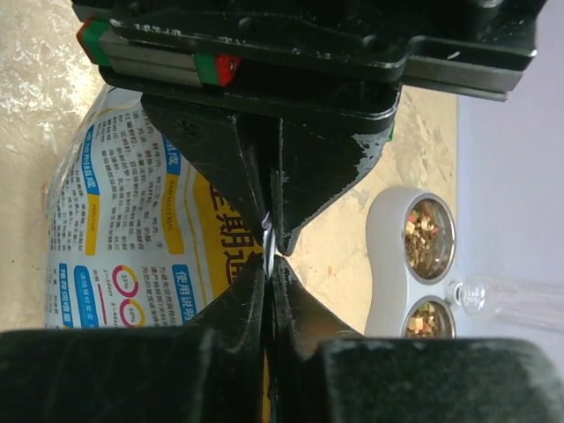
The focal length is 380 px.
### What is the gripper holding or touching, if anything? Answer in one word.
Bag

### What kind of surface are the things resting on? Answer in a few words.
A beige, speckled floor

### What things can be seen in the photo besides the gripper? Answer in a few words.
A printed bag, a double pet bowl with food, and a clear plastic bottle

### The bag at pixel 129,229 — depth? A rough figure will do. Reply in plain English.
It's about 19 centimetres away.

